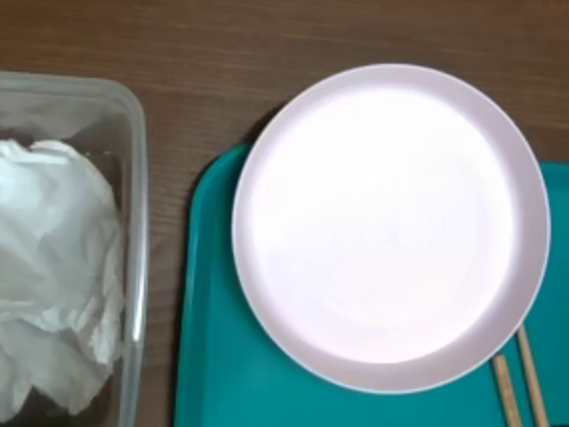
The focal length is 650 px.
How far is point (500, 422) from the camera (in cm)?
39.3
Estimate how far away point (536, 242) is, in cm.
38.1
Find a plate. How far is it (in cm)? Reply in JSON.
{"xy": [392, 230], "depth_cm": 39.0}
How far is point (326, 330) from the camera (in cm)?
37.9
